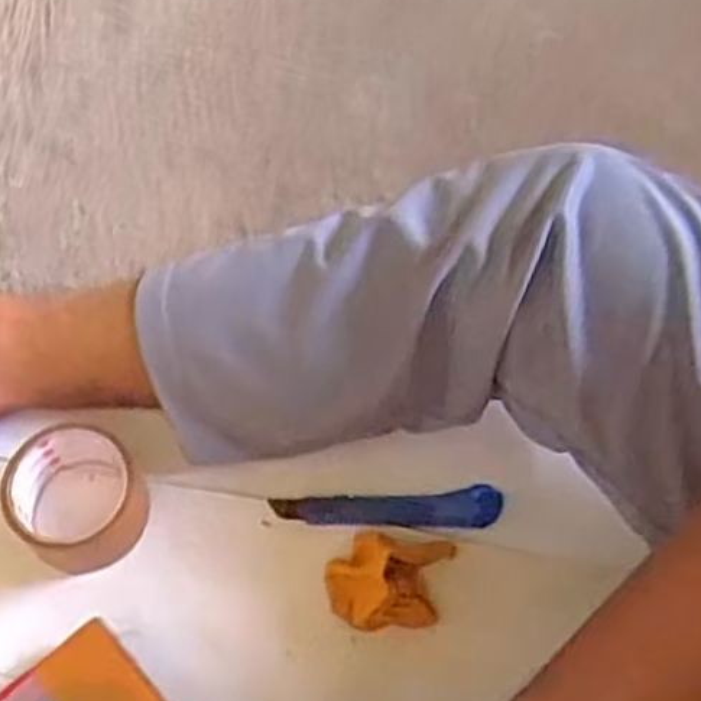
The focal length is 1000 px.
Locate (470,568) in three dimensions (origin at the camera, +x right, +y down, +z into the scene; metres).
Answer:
(0.074, 0.138, 0.658)

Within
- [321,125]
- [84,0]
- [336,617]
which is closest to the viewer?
[336,617]

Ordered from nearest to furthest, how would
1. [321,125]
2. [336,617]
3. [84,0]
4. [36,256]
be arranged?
1. [336,617]
2. [36,256]
3. [321,125]
4. [84,0]

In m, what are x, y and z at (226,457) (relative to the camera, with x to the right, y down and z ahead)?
(-0.086, 0.074, 0.688)

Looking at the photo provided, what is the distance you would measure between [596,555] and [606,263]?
0.21m

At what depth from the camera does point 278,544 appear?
2.218 feet

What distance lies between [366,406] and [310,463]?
63 mm

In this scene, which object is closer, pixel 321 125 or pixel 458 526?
pixel 458 526

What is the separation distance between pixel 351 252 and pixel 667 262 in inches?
6.82

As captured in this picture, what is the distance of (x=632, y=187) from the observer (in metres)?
0.56

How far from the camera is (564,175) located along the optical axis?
0.57m

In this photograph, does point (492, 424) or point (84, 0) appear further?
point (84, 0)

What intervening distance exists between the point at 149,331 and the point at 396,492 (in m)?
0.20

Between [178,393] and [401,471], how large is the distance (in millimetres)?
160

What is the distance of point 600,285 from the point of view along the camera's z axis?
557 mm

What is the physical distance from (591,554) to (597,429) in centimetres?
12.5

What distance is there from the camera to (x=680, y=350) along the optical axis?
56.7 cm

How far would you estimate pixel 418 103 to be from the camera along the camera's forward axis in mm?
890

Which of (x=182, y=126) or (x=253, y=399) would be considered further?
(x=182, y=126)

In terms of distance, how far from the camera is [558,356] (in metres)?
0.58

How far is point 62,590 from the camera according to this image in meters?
0.65

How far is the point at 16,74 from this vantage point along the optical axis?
95.3 cm

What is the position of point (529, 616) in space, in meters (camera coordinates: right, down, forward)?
(0.110, 0.165, 0.651)
